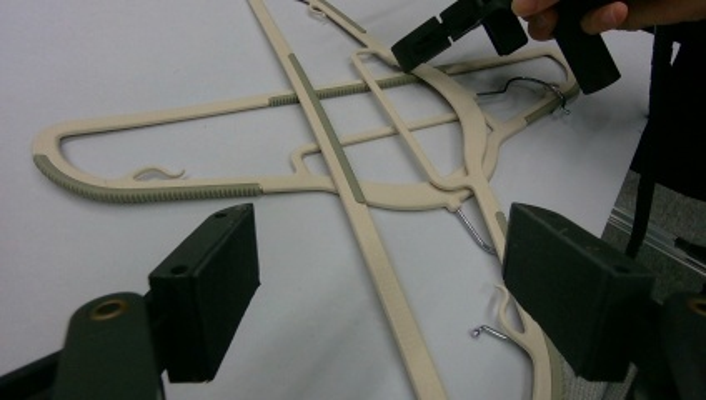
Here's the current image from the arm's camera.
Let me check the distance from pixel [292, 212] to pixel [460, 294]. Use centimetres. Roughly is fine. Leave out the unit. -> 10
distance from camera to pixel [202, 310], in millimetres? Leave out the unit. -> 69
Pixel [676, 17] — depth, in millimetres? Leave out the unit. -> 221
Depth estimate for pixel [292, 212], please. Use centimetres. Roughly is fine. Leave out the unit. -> 20
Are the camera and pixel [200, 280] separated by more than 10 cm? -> No
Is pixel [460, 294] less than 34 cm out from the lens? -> Yes
